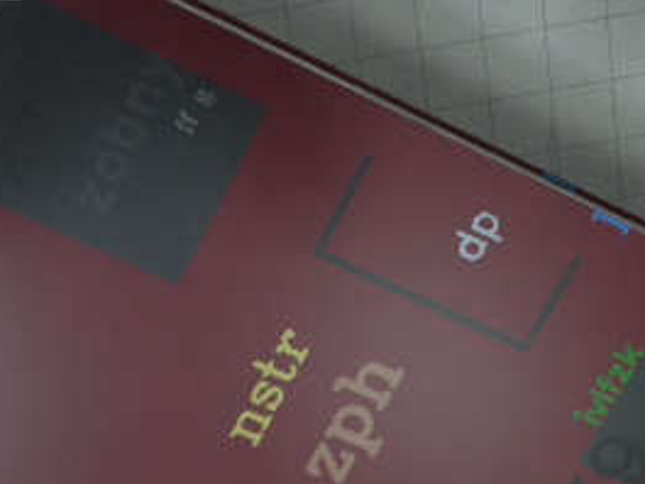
How far off is the book located at x=120, y=299 from whoever took this picture, in cm? Leave out the unit.
19.5
Let me know the depth of the spot at x=133, y=194. Report lengths in cm. Leave out the unit.
18.9
Guess how far the spot at x=221, y=409 is from the lens. Report lengths in cm. Leave out the unit.
20.4
Along the viewing direction, how far away is the spot at x=169, y=25, in cm? Leave out the unit.
18.1
Tell me the distance between the book located at x=120, y=299 and the spot at x=169, y=25. Report lengths in cm. Leave out the unit.
4.9
How far from the camera would you say the spot at x=6, y=235 is, in cm? Leave out the unit.
18.9
